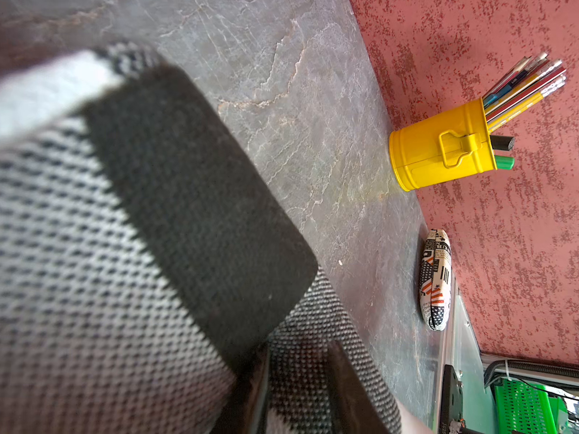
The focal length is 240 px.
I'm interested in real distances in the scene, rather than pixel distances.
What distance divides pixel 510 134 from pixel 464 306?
1.233 feet

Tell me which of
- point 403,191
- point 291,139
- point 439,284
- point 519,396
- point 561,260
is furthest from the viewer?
point 519,396

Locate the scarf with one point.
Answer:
[142,225]

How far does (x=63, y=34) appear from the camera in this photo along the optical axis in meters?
0.097

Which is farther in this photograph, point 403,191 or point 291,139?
point 403,191

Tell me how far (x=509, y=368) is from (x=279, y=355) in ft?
2.438

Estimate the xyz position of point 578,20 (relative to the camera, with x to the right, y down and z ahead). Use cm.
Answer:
(35.1, -22.3, 27.7)

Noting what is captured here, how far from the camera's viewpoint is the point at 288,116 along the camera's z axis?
19.3cm

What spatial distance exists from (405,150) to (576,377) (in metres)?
0.597

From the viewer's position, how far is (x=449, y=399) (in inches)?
13.28

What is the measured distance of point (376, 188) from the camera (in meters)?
0.297

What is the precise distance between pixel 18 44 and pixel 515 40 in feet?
1.598

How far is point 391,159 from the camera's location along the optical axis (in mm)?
348

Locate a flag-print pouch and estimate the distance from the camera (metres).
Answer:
[436,280], 0.330 metres

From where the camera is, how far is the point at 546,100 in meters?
0.323

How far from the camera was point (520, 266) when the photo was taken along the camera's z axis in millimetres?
449

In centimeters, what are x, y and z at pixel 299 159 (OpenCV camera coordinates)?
(0.8, -4.3, 19.4)

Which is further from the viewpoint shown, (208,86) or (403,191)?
(403,191)

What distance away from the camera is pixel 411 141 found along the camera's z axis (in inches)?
13.06
